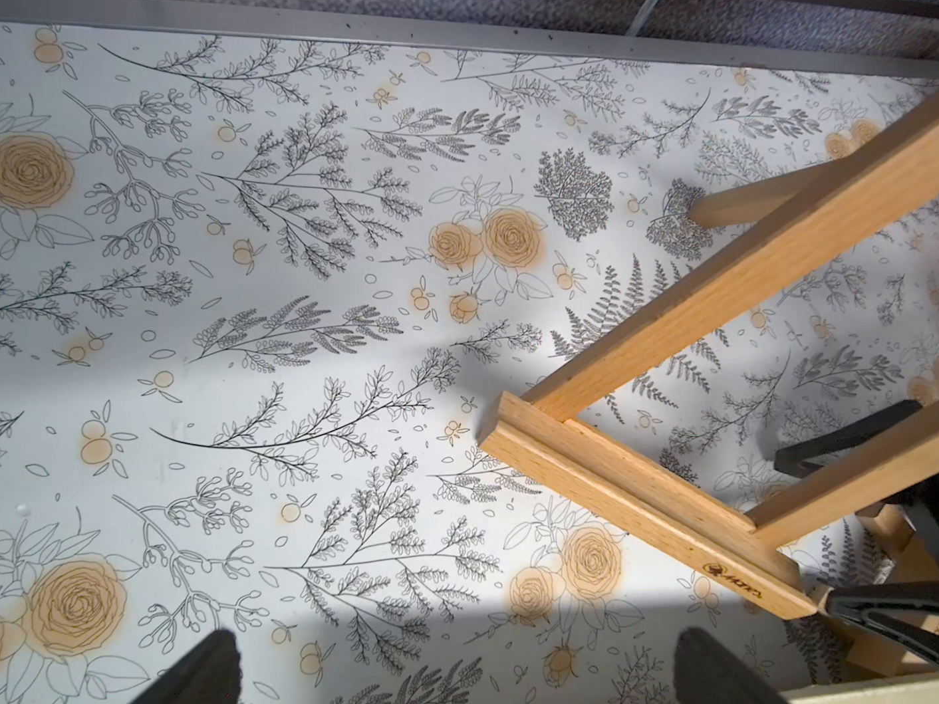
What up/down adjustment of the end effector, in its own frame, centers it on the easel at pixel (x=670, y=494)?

5.7 centimetres down.

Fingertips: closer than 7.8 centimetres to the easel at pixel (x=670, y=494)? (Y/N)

N.

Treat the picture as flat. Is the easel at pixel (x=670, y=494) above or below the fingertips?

Above.

